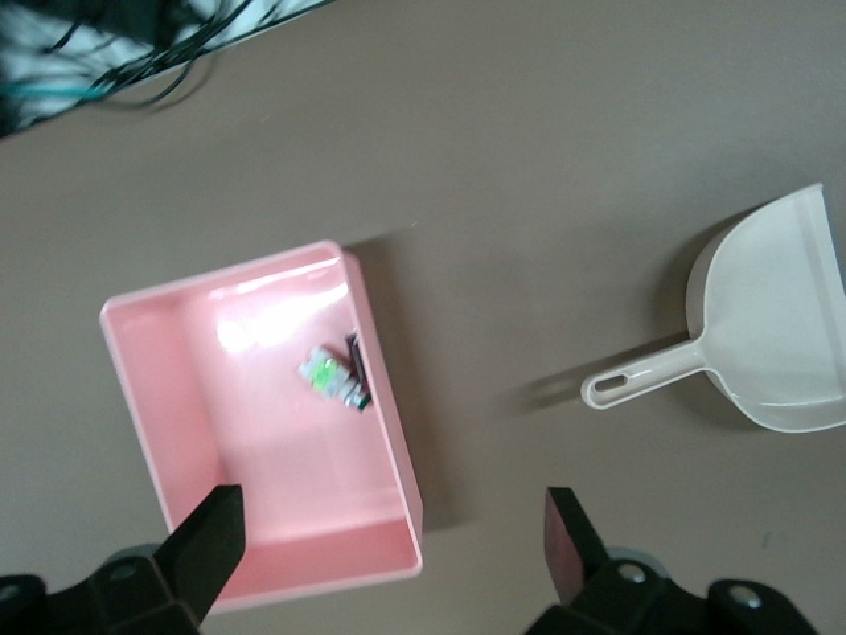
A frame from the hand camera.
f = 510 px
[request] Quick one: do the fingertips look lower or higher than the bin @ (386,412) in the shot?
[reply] Lower.
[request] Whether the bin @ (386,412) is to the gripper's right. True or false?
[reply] False.
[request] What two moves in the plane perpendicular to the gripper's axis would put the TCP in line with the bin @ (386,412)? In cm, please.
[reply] 3.0 cm to the left, 5.5 cm down.
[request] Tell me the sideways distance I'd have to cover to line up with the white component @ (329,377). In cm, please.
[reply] 9.8 cm to the left.
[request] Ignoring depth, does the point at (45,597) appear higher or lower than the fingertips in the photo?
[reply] Lower.
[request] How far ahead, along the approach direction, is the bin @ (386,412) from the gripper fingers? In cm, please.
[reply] 33.6 cm.
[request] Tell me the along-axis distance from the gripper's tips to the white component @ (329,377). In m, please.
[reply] 0.402 m.
